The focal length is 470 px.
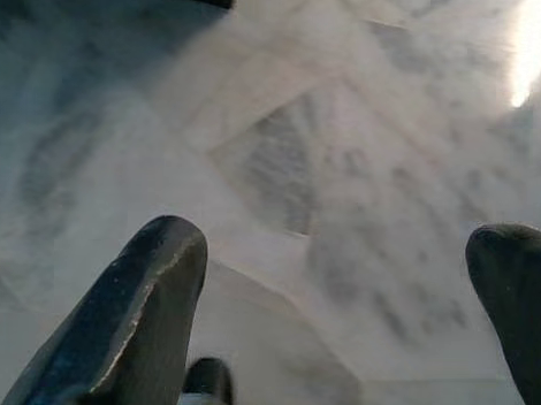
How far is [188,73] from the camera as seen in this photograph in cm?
76.2

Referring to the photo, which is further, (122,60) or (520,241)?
(122,60)

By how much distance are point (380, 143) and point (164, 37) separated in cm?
40.8

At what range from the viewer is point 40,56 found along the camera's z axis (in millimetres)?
821

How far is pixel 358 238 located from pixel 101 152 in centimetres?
40.5

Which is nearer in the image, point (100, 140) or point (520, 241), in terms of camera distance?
point (520, 241)

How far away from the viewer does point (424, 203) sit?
0.70 m

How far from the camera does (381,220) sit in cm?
68.7

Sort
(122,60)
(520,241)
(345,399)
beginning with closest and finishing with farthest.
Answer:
(520,241), (345,399), (122,60)

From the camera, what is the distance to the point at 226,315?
2.126 ft

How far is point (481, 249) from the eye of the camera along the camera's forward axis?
0.317 feet

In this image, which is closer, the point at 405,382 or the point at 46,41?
the point at 405,382

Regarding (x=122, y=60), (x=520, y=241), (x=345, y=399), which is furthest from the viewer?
(x=122, y=60)

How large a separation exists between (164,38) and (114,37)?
0.09m

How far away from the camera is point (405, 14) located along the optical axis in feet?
2.56

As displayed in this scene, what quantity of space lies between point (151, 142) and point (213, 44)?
199mm

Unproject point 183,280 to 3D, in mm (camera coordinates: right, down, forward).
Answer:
(-16, 14, 84)

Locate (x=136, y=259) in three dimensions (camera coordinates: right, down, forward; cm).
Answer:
(-2.1, 0.9, 7.5)

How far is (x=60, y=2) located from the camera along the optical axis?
0.86 meters

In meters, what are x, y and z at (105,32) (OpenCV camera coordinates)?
(-0.290, -0.298, 0.831)

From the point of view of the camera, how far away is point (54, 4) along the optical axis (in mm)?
865

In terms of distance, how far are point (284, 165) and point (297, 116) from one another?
8.0 centimetres

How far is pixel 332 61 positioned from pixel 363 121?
11.2 centimetres
